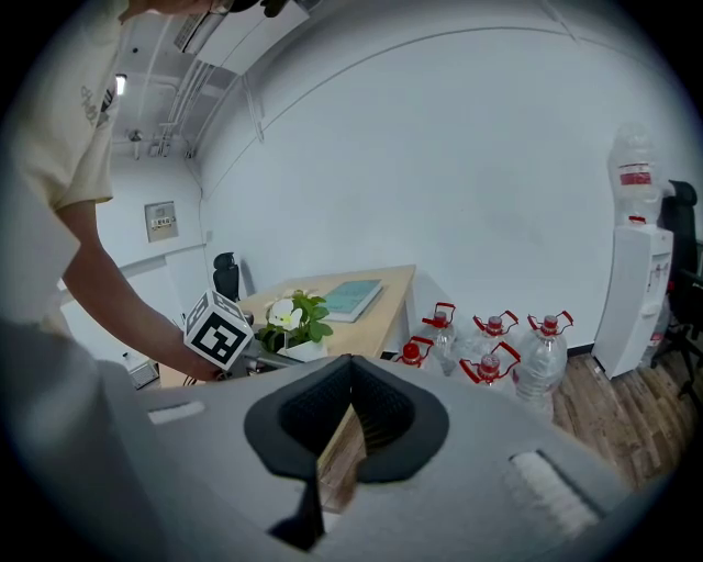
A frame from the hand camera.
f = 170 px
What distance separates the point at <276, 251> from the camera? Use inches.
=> 53.8in
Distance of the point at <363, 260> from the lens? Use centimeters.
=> 100.3cm
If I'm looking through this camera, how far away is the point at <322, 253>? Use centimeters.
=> 113.2cm
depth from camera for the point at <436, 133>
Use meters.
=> 0.606m
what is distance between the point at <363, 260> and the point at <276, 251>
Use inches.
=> 32.1in
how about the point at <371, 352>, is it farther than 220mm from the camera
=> yep
